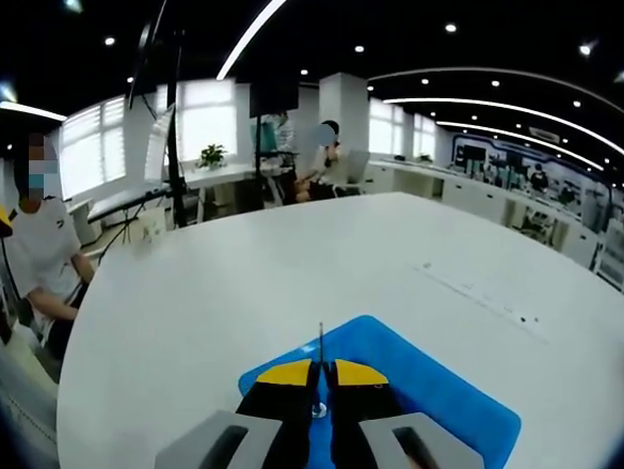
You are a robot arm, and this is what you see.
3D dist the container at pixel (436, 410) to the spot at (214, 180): 200.5 cm
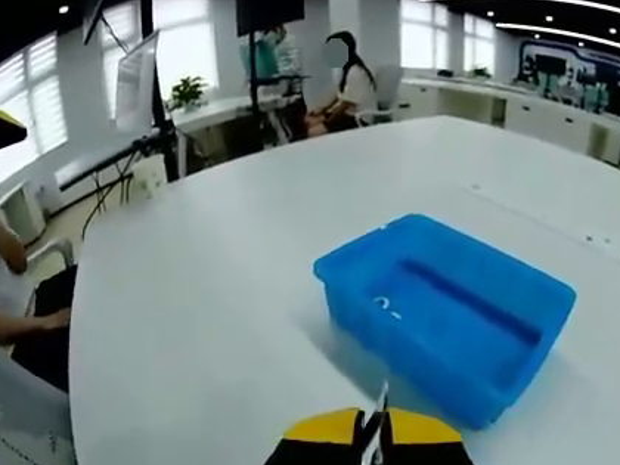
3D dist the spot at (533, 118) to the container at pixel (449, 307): 255.5 cm
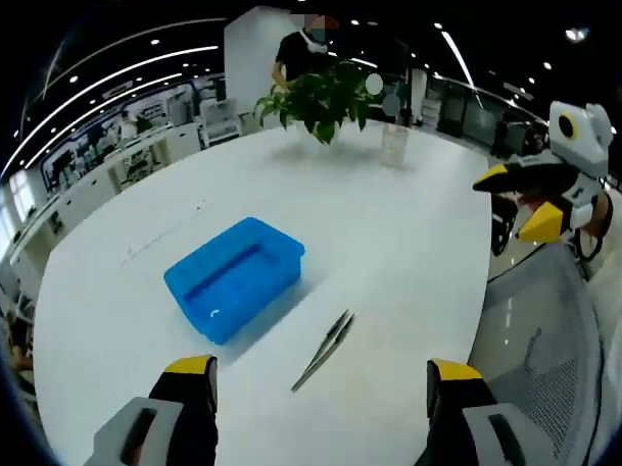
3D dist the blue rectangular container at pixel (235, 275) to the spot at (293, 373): 16.6 cm
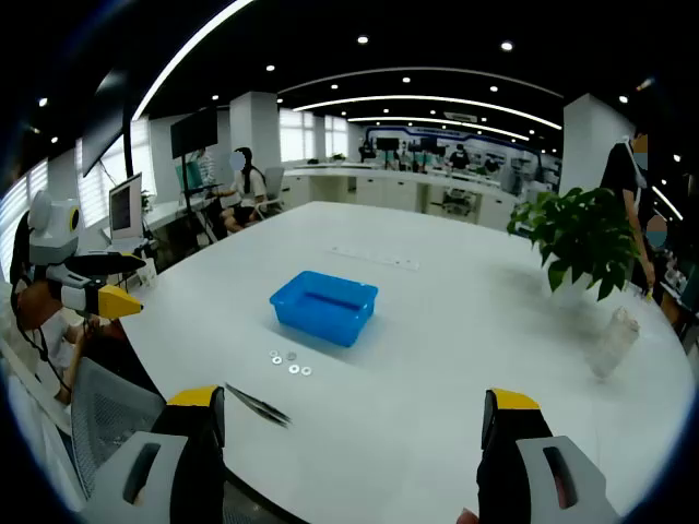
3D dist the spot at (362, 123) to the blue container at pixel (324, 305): 698.6 cm
